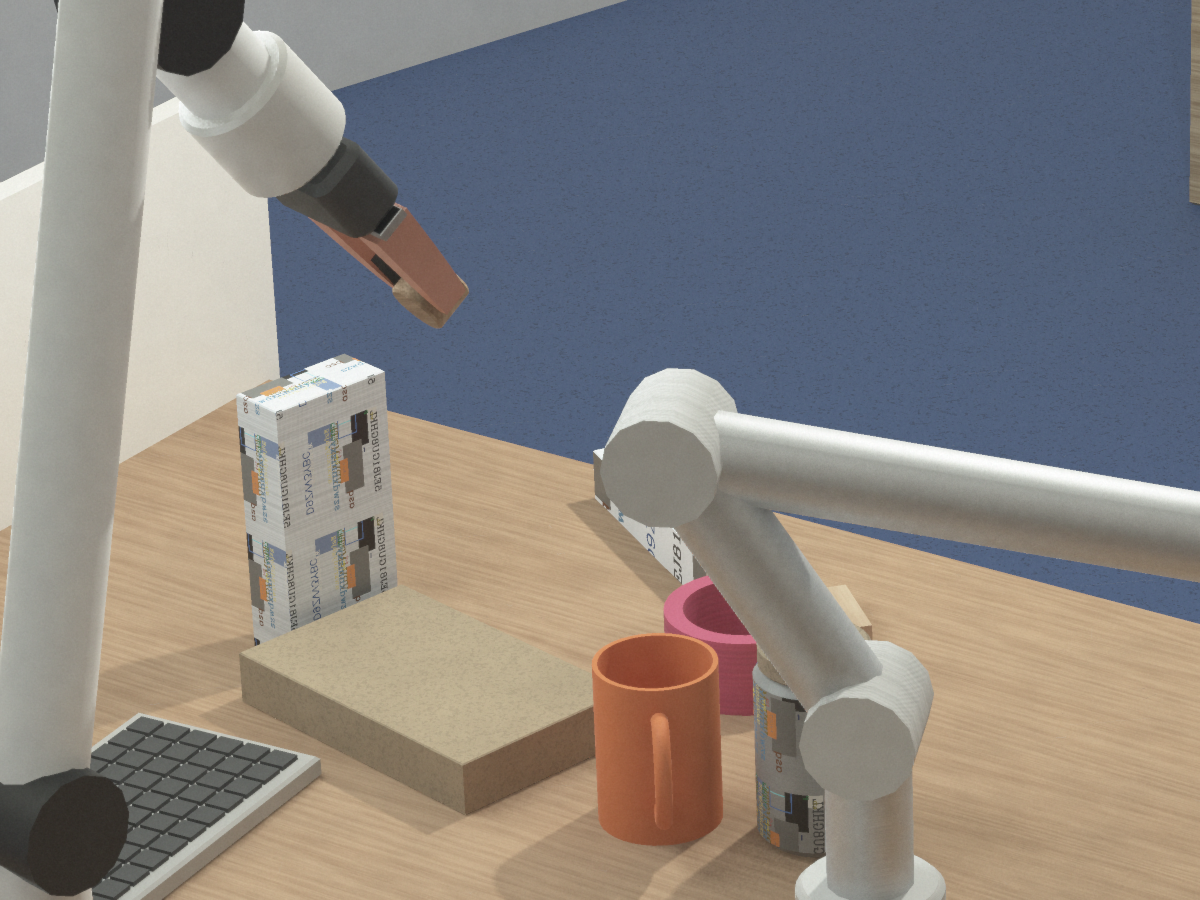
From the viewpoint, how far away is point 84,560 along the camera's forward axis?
2.599m

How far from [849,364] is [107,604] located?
6.757 feet

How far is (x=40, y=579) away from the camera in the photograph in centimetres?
259.8

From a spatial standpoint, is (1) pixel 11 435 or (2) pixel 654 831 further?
(1) pixel 11 435

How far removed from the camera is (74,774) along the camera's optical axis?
8.620 feet

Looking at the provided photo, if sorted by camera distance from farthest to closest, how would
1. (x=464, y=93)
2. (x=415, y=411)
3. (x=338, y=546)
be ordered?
(x=464, y=93)
(x=415, y=411)
(x=338, y=546)

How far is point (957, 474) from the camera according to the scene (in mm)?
2738

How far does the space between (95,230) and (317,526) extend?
62.5 centimetres

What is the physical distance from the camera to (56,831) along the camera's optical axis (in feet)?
8.607

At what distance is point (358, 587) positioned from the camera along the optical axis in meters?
3.187

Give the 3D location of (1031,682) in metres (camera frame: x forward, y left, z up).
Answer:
(3.121, -0.259, -0.140)

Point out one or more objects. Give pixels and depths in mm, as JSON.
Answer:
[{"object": "box", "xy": [427, 697], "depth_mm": 3060}]

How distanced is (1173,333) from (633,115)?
865 millimetres

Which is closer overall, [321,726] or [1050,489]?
[1050,489]

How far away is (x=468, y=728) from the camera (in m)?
3.022

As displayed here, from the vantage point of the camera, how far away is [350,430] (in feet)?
10.315

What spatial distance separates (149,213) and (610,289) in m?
2.035

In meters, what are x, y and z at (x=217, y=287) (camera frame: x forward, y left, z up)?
(3.505, 0.258, 0.110)
